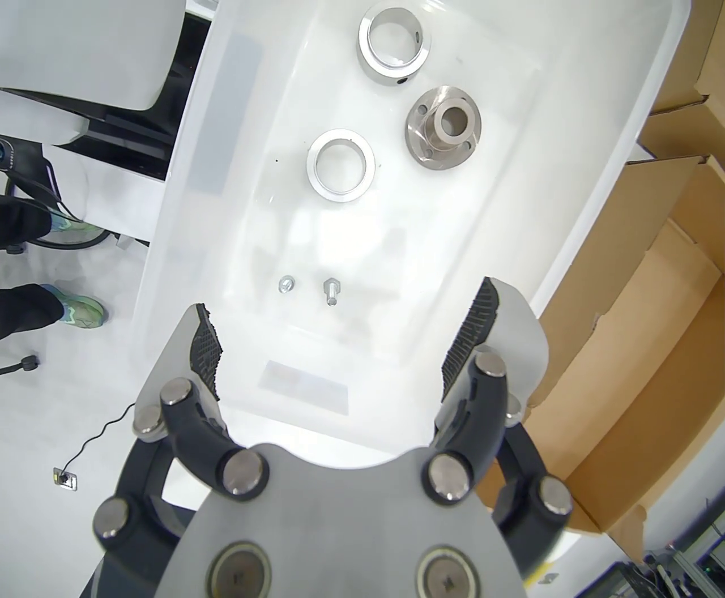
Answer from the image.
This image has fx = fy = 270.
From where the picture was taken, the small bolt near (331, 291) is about 22.1 centimetres away.
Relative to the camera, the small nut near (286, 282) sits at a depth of 22.4 centimetres.
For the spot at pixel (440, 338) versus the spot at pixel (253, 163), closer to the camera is the spot at pixel (253, 163).
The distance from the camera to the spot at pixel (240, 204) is 20.9 centimetres.
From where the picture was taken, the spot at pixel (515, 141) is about 20.5 centimetres away.
